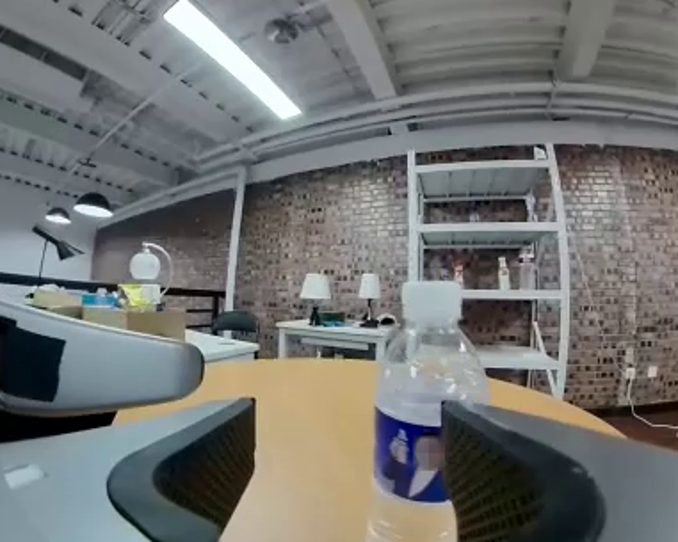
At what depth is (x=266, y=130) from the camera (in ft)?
8.186

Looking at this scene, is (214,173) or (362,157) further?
(214,173)

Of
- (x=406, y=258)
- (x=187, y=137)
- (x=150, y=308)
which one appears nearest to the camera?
(x=150, y=308)

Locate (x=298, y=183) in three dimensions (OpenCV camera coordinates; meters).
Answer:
(-0.467, -0.996, 2.952)

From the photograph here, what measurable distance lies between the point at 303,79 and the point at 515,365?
9.505 ft

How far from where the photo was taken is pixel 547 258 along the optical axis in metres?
1.859

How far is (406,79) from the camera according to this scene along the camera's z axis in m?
2.165

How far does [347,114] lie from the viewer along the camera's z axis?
7.126 feet

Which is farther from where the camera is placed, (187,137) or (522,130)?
(187,137)

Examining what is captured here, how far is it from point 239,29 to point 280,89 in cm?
71.4

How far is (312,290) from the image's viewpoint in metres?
1.831

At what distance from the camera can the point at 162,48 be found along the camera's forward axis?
1.682 meters

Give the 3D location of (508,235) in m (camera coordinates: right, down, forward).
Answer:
(1.159, -0.245, 1.649)

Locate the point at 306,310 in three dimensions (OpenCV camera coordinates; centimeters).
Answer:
(-33.2, 40.5, 273.6)

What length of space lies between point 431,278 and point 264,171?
7.773 ft

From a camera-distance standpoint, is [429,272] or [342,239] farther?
[342,239]

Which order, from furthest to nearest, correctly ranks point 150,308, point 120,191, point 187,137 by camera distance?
point 120,191 > point 187,137 > point 150,308

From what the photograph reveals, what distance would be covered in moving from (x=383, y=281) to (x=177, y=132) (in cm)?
311.2

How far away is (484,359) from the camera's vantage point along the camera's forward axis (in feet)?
4.932

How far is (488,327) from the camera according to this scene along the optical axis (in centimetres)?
200.3

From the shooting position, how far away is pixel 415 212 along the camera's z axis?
1.706m

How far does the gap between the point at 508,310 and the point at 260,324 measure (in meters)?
2.501

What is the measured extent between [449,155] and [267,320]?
2.554 meters
